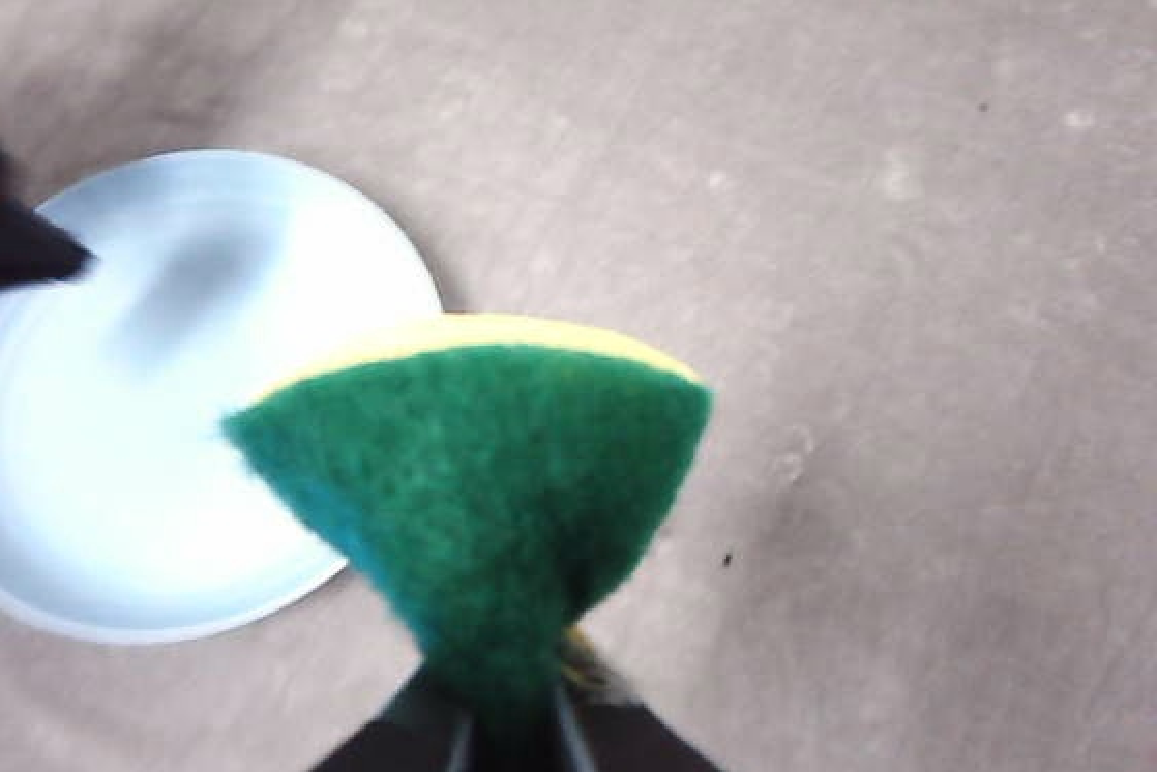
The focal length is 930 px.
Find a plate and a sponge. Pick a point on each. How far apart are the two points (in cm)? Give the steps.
Plate: at (83, 491), depth ~ 35.4 cm
Sponge: at (491, 460), depth ~ 9.7 cm
Difference in the image plane ~ 16.0 cm
Depth difference = 35.4 - 9.7 = 25.7 cm
Straight-line distance = sqrt(difference in the image plane**2 + depth difference**2) = sqrt(16.0**2 + 25.7**2) = 30.3 cm
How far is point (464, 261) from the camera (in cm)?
39.2
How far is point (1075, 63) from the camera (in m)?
0.418
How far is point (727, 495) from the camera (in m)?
0.351
